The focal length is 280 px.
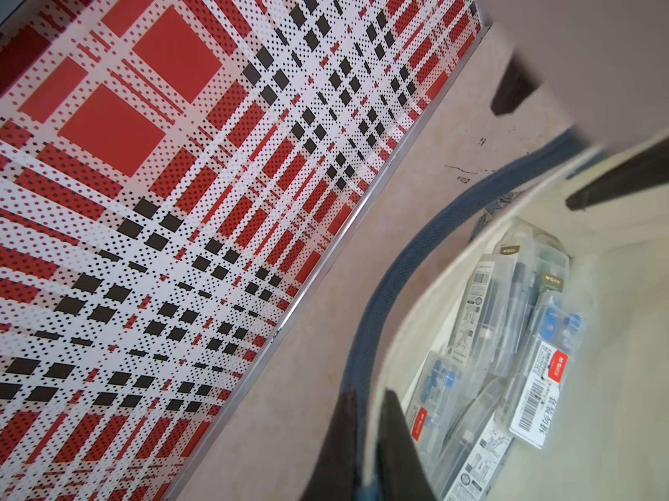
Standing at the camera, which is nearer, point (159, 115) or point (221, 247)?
point (159, 115)

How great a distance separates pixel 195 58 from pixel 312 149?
0.206 metres

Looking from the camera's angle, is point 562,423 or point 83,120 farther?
point 83,120

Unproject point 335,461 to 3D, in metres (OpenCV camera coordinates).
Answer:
(0.001, 0.048, 0.069)

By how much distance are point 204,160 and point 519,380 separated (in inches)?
18.35

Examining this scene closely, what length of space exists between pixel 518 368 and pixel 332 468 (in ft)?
0.845

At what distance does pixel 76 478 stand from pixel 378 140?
28.94 inches

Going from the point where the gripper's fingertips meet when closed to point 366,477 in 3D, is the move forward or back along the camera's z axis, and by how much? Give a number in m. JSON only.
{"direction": "back", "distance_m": 0.030}

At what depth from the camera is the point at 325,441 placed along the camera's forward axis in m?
0.076

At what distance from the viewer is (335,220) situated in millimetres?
610

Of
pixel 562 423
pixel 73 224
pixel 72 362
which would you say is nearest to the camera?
pixel 562 423

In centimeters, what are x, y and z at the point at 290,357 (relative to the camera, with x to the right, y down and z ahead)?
(-7.5, 17.6, 50.8)

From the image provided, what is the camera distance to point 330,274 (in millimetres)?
540

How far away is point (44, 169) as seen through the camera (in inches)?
13.38

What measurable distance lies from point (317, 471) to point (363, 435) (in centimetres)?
1.4

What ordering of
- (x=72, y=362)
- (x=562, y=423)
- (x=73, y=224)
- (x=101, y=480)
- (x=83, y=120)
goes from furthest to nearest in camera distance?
(x=101, y=480) → (x=72, y=362) → (x=73, y=224) → (x=83, y=120) → (x=562, y=423)

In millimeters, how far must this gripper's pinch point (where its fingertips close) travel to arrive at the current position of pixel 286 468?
410

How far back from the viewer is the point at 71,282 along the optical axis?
38.8 centimetres

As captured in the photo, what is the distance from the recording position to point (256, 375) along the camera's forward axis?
552mm

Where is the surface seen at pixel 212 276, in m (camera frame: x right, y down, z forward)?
(-0.200, 0.040, 0.494)

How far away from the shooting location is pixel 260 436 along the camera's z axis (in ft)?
1.546

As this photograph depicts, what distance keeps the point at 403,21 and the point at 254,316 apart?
613 millimetres

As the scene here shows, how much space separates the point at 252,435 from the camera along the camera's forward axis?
1.580 ft

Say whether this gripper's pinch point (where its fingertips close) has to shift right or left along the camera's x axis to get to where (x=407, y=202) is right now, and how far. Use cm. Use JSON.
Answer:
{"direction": "right", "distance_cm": 12.5}

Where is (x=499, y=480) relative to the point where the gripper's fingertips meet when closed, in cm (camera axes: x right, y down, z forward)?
(14.0, 14.7, 14.8)

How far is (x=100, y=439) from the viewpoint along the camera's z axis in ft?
1.544

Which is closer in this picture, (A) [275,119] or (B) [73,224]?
(B) [73,224]
